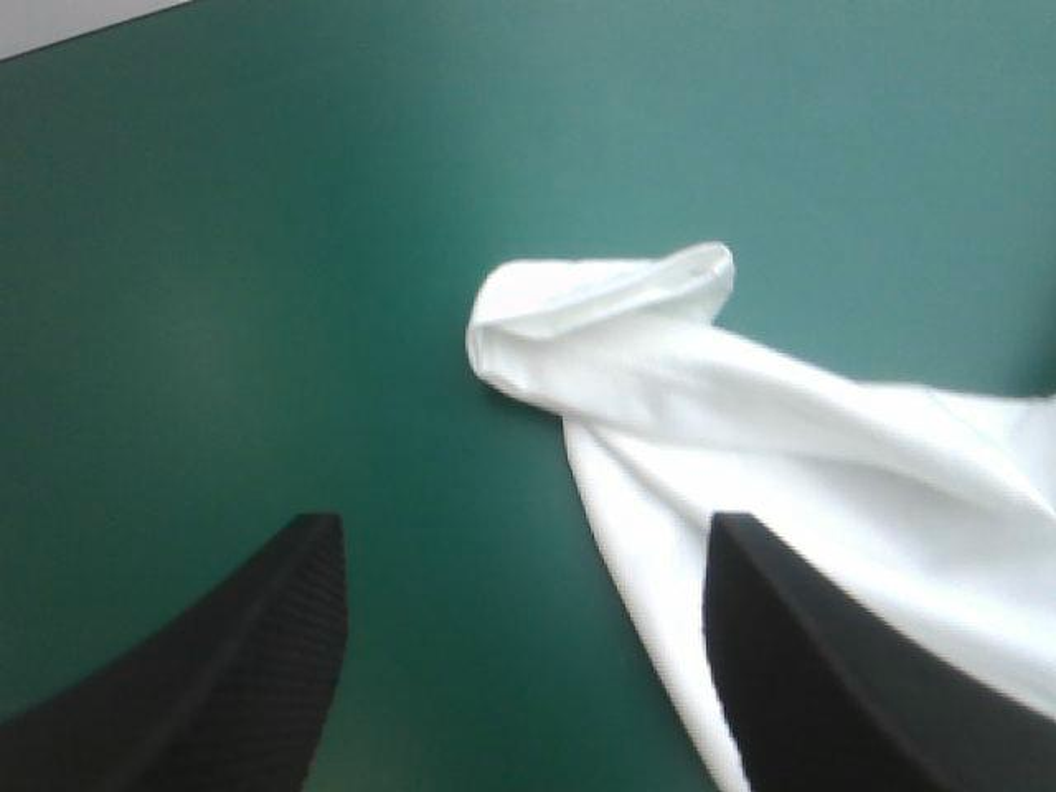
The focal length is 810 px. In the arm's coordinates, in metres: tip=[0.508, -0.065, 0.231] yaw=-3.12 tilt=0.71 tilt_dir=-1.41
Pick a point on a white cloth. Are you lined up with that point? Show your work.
White cloth: pixel (914, 490)
Spot straight below the gripper: (592, 609)
Offset right in the picture ≈ 0.104 m
Offset up in the picture ≈ 0.032 m
Picture right, in the arm's axes = (cos(yaw), sin(yaw)) = (cos(-3.12), sin(-3.12)) = (-1.000, -0.022)
Picture up, in the arm's axes = (-sin(yaw), cos(yaw)) = (0.022, -1.000)
Move = offset right · picture right + offset up · picture up = 0.104 · (-1.000, -0.022) + 0.032 · (0.022, -1.000) = (-0.103, -0.034) m
Goal = tip + move = (0.508, -0.065) + (-0.103, -0.034) = (0.405, -0.099) m
Length of the move = √((-0.103)² + (-0.034)²) = 0.108 m
Lined up (within 0.02 m)? 0.108 ≥ 0.02, so no
